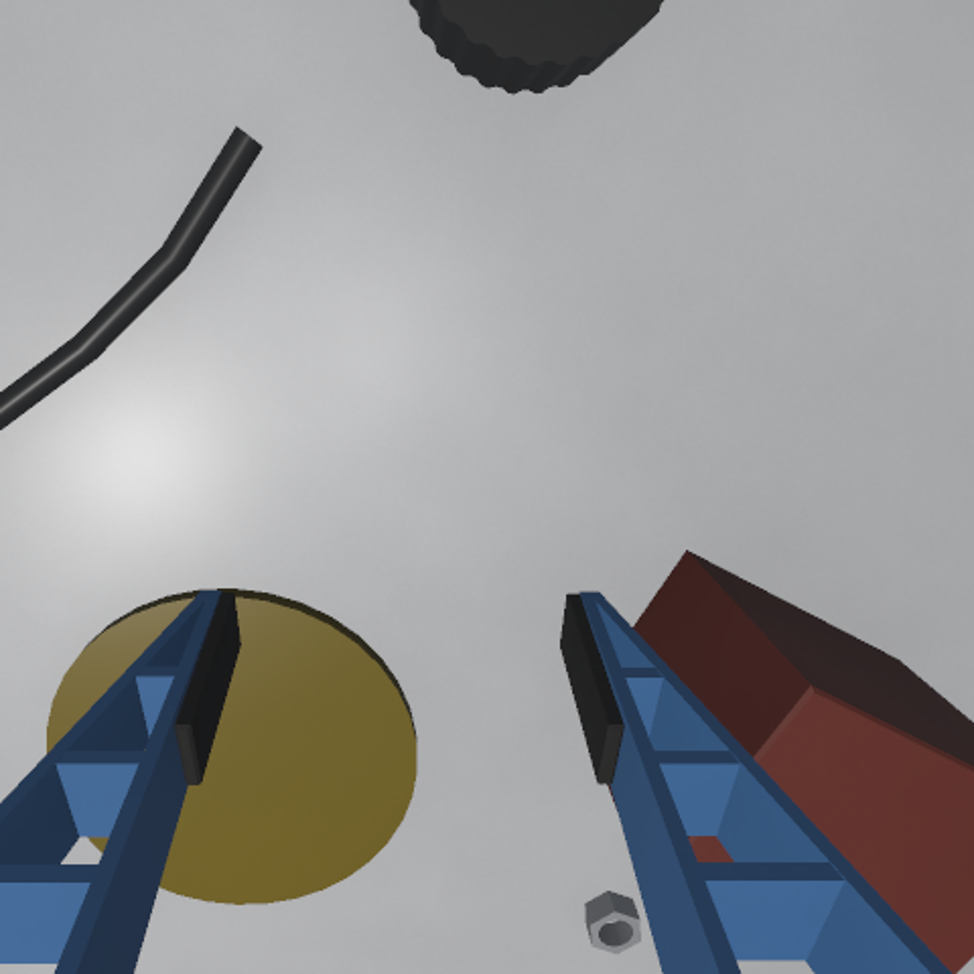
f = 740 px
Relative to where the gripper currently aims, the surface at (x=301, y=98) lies 1.8 cm to the left and 8.4 cm up.
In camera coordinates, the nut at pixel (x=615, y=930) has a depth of 19.7 cm.
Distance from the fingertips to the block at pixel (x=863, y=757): 7.9 cm.
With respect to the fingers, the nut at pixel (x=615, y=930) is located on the right.
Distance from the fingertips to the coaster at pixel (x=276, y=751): 6.3 cm.
